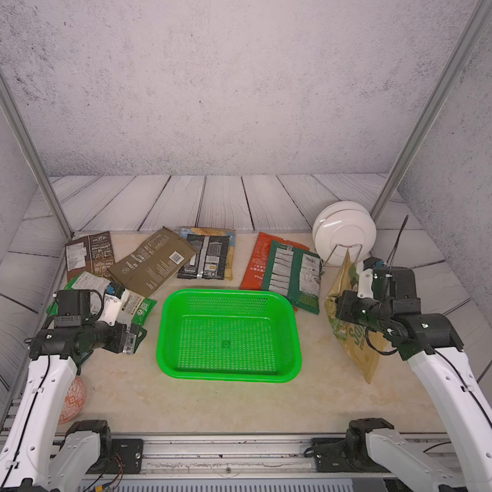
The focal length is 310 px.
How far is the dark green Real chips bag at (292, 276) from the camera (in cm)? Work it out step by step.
Edges: (265, 268), (320, 283)
True size ≈ 18.8 cm
Apparent size = √((320 − 265)² + (283 − 268)²) = 57 px
Distance from the camera = focal length × true size / apparent size = 310 × 18.8 / 57 = 102.2 cm
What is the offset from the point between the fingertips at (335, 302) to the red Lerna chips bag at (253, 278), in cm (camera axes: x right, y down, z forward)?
-14.4, -3.4, 31.6
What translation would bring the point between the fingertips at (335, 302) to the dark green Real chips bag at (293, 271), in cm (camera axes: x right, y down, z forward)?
-0.5, -5.8, 32.3
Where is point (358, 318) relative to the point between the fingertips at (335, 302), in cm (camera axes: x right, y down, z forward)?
-0.8, 1.4, -12.6
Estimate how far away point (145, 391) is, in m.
0.85
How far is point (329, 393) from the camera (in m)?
0.84
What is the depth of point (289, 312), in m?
0.90
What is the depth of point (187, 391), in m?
0.85
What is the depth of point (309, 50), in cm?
80.4
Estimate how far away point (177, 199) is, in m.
1.14
